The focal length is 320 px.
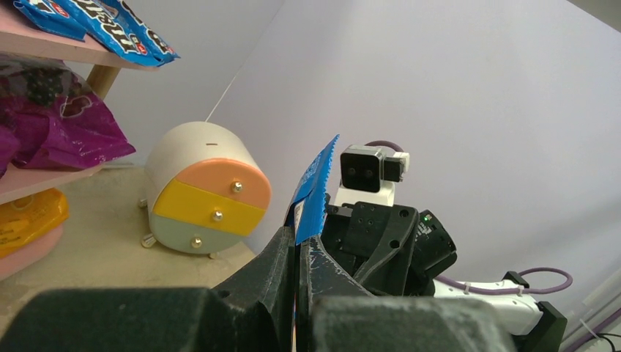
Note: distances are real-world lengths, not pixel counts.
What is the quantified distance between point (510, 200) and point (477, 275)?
0.184 metres

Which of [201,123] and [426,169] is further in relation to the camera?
[426,169]

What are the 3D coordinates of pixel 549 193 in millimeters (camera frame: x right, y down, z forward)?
(500, 30, 663)

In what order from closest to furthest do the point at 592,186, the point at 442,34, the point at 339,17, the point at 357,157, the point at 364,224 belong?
1. the point at 364,224
2. the point at 357,157
3. the point at 592,186
4. the point at 442,34
5. the point at 339,17

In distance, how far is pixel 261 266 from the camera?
9.3cm

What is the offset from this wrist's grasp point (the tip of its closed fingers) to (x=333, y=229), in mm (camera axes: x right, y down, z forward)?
(26, 25, 160)

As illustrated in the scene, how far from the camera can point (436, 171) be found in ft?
2.423

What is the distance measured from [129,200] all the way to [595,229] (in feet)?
3.265

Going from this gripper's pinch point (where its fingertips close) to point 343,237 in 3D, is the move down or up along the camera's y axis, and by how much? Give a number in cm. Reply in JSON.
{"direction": "down", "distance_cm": 3.0}

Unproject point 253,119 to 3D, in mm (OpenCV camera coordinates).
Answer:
(-178, -171, 901)

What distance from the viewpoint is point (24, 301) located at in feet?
1.362

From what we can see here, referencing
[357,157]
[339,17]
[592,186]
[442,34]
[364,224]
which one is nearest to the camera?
[364,224]

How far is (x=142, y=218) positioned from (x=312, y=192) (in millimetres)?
676

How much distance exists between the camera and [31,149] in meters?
0.328

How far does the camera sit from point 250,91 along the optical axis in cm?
90.6

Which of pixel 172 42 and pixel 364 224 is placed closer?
pixel 364 224

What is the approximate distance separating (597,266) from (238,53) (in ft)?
3.219

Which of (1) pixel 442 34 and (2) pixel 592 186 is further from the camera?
(1) pixel 442 34

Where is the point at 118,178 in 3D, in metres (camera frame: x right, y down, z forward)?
(-0.467, -0.001, 0.740)

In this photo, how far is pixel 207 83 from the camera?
2.821ft

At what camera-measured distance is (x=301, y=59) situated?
2.792ft

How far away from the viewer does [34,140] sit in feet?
1.074

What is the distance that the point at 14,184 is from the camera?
31.5cm

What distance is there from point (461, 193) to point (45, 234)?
787 millimetres

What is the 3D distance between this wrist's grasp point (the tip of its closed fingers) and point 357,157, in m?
0.174

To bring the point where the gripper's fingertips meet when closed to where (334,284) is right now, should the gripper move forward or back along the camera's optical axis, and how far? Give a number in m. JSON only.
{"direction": "back", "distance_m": 0.069}

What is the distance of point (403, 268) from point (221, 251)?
611 millimetres
